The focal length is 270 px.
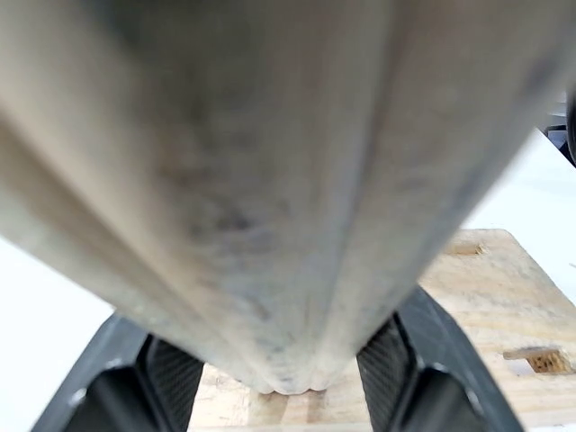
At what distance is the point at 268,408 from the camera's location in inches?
3.91

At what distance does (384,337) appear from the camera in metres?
0.063

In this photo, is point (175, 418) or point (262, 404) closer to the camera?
point (175, 418)

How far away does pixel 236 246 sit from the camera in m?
0.043

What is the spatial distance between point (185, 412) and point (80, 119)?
7.1 cm

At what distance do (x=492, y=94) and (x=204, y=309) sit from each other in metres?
0.057

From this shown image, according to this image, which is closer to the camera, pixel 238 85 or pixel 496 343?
pixel 238 85

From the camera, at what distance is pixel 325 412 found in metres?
0.100

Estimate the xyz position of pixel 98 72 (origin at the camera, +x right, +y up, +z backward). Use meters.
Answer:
(-0.021, 0.017, -0.030)

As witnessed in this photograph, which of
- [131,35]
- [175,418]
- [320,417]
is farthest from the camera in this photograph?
[320,417]

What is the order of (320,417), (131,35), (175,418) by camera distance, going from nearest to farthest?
(131,35), (175,418), (320,417)

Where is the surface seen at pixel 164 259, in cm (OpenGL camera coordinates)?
(-2.1, -0.5, -4.5)

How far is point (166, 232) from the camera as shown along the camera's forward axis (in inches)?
1.61

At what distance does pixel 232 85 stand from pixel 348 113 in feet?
0.044

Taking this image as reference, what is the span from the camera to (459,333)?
0.059 metres

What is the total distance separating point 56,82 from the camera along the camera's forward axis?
0.030 meters

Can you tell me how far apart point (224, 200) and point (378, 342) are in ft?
0.169

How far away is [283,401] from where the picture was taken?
101 mm

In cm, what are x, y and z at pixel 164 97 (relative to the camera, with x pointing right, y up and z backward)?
(-1.4, 1.5, -3.1)

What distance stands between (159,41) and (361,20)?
0.067 feet

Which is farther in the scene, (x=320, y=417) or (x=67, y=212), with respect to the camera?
(x=320, y=417)

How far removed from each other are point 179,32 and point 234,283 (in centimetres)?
3.6

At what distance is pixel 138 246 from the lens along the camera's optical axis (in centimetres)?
4.3
